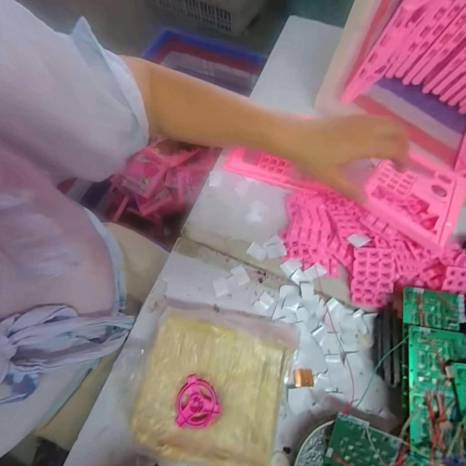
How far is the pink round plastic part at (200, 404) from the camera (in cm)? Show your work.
Opposite edges: (195, 373), (195, 428)
Physical size ≈ 7.0 cm
Apparent size = 428 - 373 = 55 px
Focal length ≈ 220 px
Distance from the camera = focal length · physical size / apparent size = 220 · 7.0 / 55 = 28.0 cm
